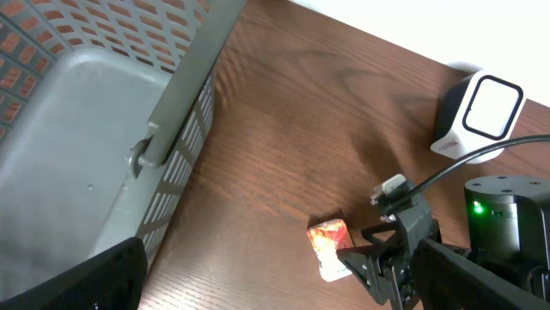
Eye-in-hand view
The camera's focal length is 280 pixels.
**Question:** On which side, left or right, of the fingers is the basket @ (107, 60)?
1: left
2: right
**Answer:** 1

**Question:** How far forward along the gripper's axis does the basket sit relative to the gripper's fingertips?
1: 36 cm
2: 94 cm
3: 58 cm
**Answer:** 1

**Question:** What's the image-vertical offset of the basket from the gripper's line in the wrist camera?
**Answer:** up by 2 cm

